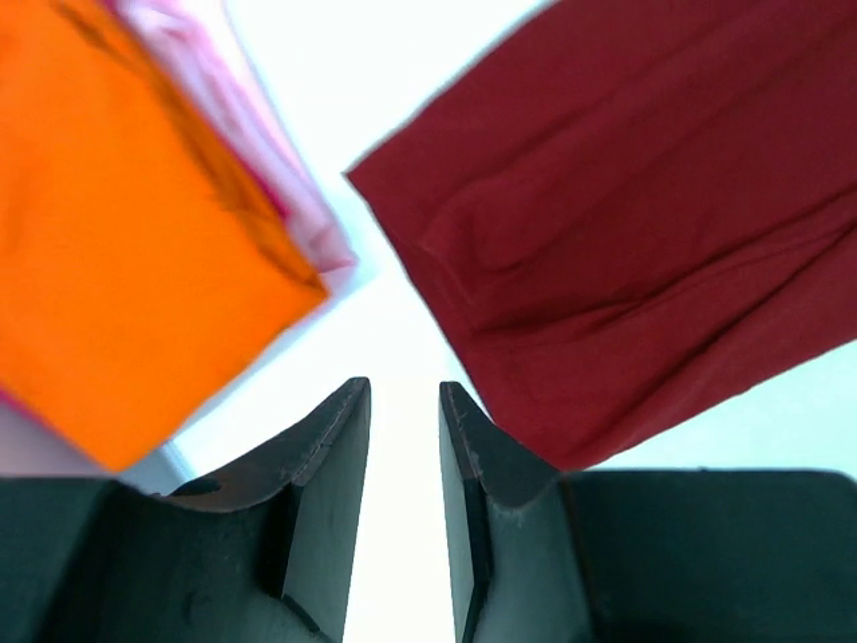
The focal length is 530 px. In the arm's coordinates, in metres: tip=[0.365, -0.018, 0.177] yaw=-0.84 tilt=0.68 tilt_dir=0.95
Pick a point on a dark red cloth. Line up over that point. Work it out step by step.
Dark red cloth: at (617, 213)
Spot straight below the gripper: (461, 302)
Offset right in the picture: about 0.081 m
Offset up in the picture: about 0.050 m
Picture right, in the arm's axes = (cos(yaw), sin(yaw)) = (cos(-0.84), sin(-0.84)) = (0.667, -0.745)
Picture up, in the arm's axes = (-sin(yaw), cos(yaw)) = (0.745, 0.667)
Move = offset right * picture right + offset up * picture up = 0.081 * (0.667, -0.745) + 0.050 * (0.745, 0.667) = (0.091, -0.027) m
New position = tip + move = (0.365, -0.018) + (0.091, -0.027) = (0.456, -0.045) m
Length of the move = sqrt(0.091^2 + (-0.027)^2) = 0.095 m
Lined up before moving (within 0.02 m)? 0.095 >= 0.02, so no
